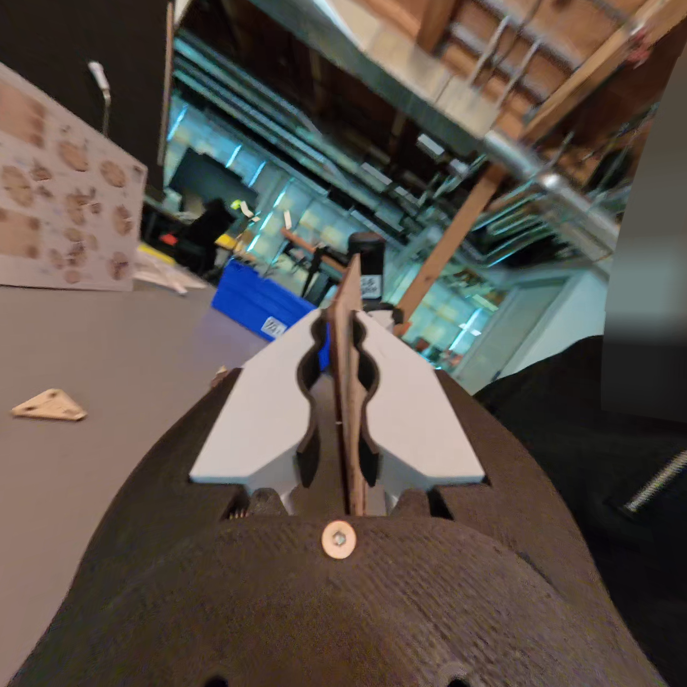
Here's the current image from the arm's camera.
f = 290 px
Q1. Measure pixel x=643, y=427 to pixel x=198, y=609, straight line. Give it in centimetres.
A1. about 37.4 cm

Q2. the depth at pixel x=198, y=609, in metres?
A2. about 0.042 m

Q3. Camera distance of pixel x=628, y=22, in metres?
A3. about 1.607 m

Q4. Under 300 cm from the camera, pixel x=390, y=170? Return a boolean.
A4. false

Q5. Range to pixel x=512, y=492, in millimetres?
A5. about 61 mm

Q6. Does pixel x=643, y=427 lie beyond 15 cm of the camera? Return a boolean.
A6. true

